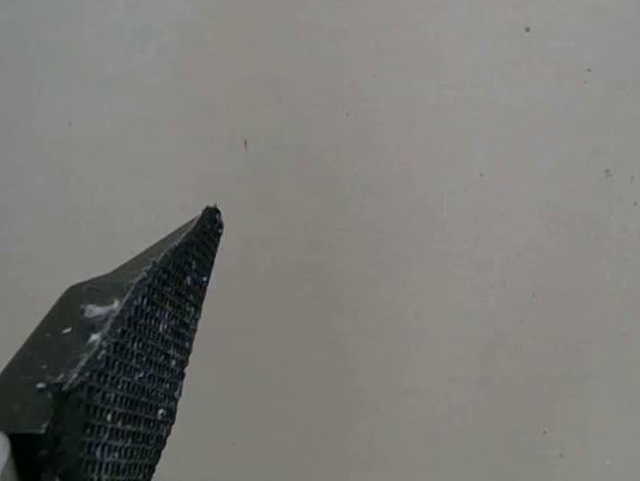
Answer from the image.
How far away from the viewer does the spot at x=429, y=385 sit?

The spot at x=429, y=385 sits about 584 millimeters away.

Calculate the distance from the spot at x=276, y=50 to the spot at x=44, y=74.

roughly 241 millimeters

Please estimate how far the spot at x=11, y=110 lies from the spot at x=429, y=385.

About 469 millimeters, straight-line.

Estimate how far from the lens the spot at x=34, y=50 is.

Around 609 millimeters.

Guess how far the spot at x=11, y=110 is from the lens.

Around 634 millimeters.

